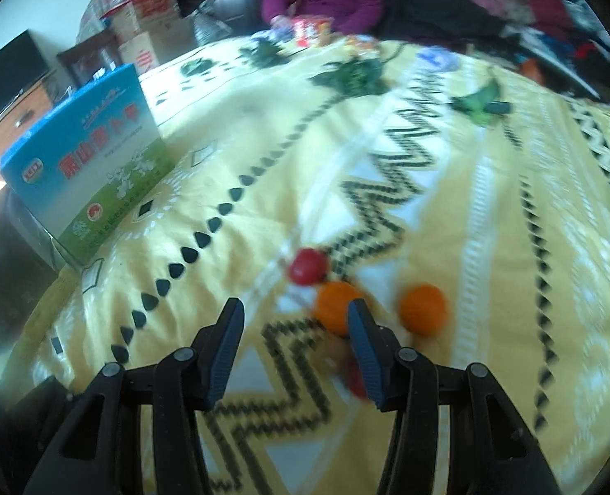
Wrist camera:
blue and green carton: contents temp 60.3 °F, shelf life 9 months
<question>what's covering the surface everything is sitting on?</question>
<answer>a yellow and white patterned cloth</answer>
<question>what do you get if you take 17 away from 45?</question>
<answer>45 minus 17 is 28.</answer>
<question>Order the tomato near column 307, row 266 and the orange near column 334, row 308 by distance to the camera: which is closest?</question>
<answer>orange</answer>
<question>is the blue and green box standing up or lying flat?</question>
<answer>The box is standing upright.</answer>
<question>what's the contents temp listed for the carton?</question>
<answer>60.3 °F</answer>
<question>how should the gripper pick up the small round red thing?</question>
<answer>gently, with a light squeeze</answer>
